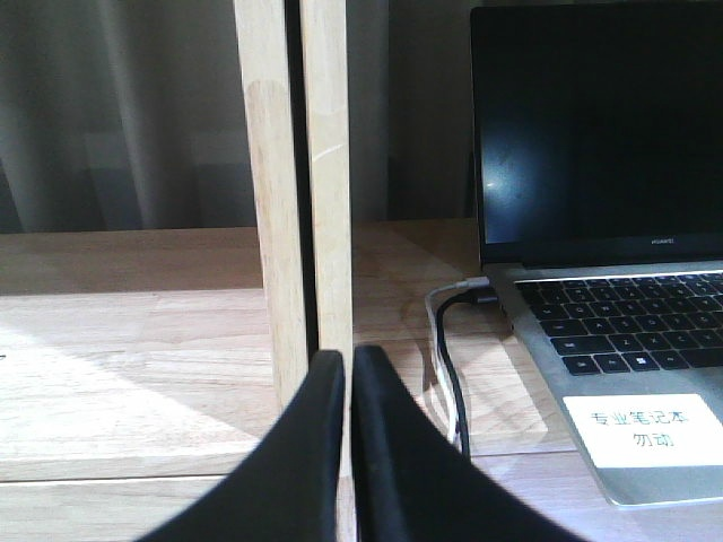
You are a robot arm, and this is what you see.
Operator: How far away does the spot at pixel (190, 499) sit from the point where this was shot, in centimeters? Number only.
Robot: 32.8
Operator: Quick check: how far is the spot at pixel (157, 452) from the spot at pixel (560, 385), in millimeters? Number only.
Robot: 237
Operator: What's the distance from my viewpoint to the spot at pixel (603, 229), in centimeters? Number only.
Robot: 47.1
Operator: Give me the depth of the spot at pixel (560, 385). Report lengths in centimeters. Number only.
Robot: 33.8
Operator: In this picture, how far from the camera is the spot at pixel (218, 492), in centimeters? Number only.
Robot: 6.8
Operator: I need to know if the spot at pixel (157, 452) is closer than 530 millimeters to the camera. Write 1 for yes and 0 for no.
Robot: 1
